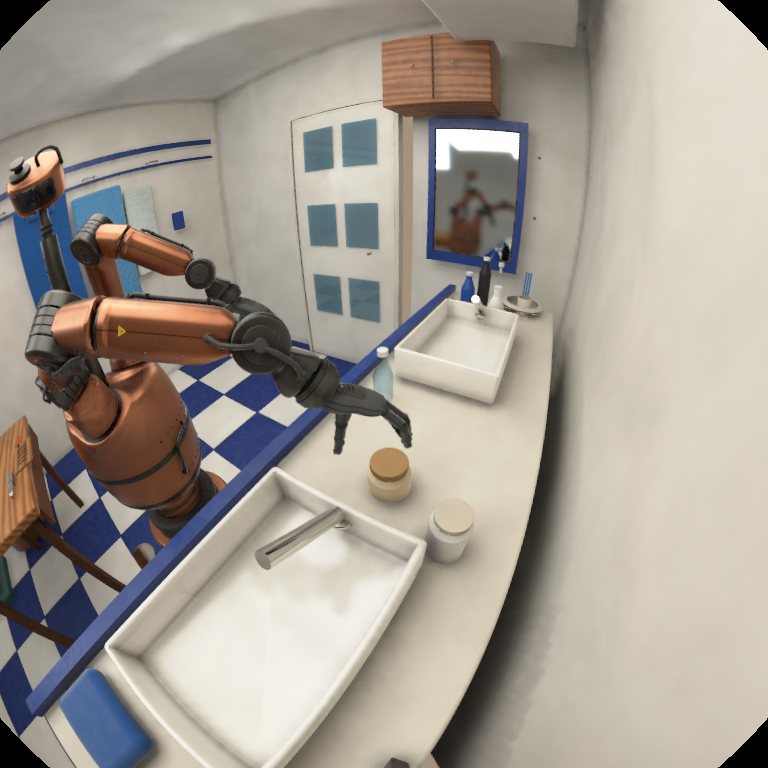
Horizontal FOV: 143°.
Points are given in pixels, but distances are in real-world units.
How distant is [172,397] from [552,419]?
1.47 m

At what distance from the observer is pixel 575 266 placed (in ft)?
4.88

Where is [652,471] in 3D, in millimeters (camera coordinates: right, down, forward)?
(351, 114, 281)

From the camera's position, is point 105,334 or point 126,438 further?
point 126,438

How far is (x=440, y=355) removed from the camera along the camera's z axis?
1.03 metres

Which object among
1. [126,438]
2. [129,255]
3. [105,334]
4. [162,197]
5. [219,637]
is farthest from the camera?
[162,197]

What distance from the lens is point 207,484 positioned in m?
0.96

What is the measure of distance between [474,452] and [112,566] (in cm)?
200.5

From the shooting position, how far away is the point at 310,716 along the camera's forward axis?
20.7 cm

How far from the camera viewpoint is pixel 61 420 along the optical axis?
1575 millimetres

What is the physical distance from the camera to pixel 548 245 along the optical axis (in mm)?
1508

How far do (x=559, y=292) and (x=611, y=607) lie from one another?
181.4 cm

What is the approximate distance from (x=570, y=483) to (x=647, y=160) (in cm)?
80.1

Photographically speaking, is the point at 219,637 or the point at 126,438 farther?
the point at 126,438

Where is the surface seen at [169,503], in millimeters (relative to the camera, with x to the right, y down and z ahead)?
(-647, 360, 719)

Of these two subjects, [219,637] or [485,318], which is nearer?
[219,637]

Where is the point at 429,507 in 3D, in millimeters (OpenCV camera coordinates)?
(94, 255, 595)

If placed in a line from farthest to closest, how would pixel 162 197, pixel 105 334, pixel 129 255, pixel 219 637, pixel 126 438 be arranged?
pixel 162 197, pixel 126 438, pixel 129 255, pixel 219 637, pixel 105 334

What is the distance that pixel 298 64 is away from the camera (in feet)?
4.53

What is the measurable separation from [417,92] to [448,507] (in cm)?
181.4

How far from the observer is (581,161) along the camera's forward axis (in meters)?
1.13

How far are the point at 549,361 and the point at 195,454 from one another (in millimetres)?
1272

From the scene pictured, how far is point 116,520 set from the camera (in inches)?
50.43
